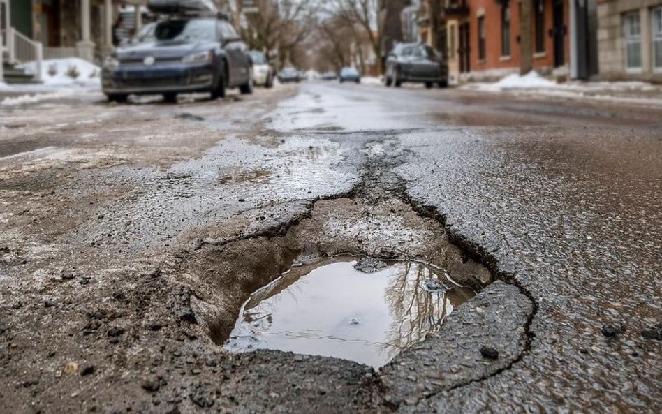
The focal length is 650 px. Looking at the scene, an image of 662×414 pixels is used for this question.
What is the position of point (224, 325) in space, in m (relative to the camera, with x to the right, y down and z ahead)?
(-0.34, 0.38, 2.10)

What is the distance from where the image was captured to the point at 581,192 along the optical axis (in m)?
3.43

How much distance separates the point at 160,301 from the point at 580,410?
49.8 inches

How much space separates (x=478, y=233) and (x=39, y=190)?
94.0 inches

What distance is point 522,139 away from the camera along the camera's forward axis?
5645mm

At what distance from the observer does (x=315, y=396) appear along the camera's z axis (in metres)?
1.56

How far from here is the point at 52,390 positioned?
1585mm

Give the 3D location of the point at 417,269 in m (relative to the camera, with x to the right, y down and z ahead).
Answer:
(0.35, 0.25, 2.61)

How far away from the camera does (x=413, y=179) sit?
3.87m

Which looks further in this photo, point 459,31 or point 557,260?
point 459,31

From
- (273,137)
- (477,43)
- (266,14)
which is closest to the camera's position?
(273,137)

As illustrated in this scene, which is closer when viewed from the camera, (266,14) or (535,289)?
(535,289)

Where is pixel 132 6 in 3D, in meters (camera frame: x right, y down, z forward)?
(-11.29, -11.39, 36.94)

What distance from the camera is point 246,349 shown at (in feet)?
6.39

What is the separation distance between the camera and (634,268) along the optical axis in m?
2.27

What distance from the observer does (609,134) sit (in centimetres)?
582

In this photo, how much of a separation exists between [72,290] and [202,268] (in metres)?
0.49

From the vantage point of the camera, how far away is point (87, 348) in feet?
5.80

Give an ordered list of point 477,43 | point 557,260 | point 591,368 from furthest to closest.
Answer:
1. point 477,43
2. point 557,260
3. point 591,368

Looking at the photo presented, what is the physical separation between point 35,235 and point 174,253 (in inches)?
26.9

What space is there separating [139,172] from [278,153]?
121 cm

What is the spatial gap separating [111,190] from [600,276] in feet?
8.40

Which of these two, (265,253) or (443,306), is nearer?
(443,306)
